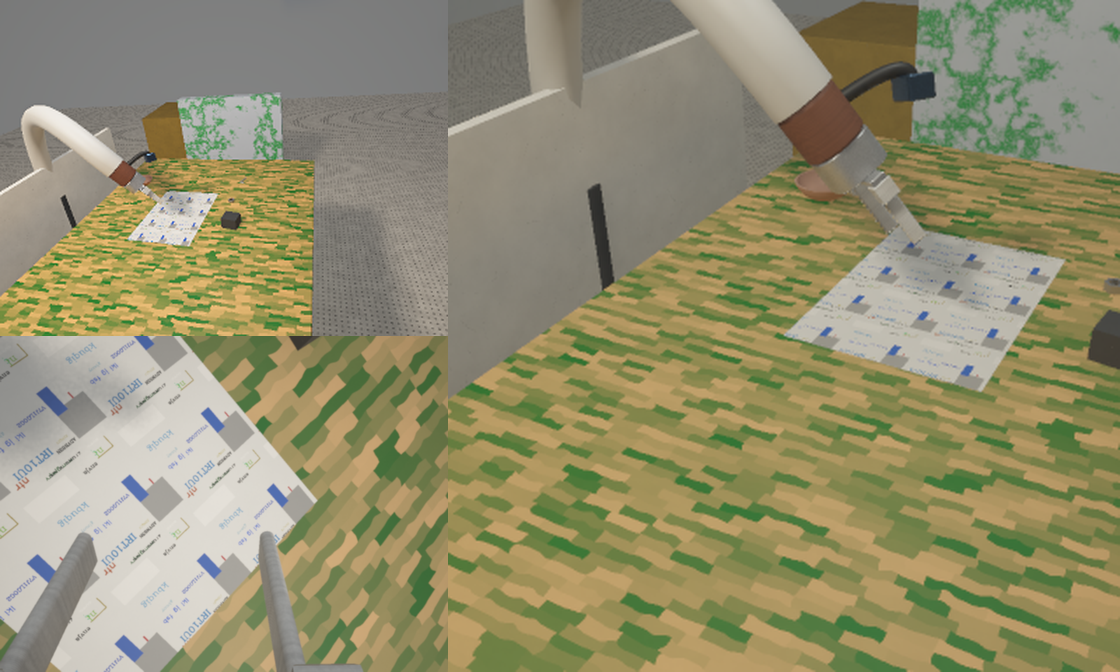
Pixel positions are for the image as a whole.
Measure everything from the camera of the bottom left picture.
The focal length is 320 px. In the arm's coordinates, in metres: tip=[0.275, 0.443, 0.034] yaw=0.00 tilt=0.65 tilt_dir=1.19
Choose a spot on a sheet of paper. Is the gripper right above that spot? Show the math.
Sheet of paper: pixel (133, 487)
Going straight down, the gripper lands at: (154, 534)
Error right in the picture ≈ -0.014 m
Error up in the picture ≈ 0.031 m
Picture right, in the arm's axes = (cos(yaw), sin(yaw)) = (cos(0.00), sin(0.00)) = (1.000, 0.000)
Picture up, in the arm's axes = (-sin(yaw), cos(yaw)) = (0.000, 1.000)
Move = error right * picture right + error up * picture up = -0.014 * (1.000, 0.000) + 0.031 * (0.000, 1.000) = (-0.014, 0.031) m
Target = tip + move = (0.275, 0.443) + (-0.014, 0.031) = (0.261, 0.474) m
Distance to move = sqrt((-0.014)^2 + 0.031^2) = 0.034 m
Lined up (within 0.02 m)? 0.034 >= 0.02, so no
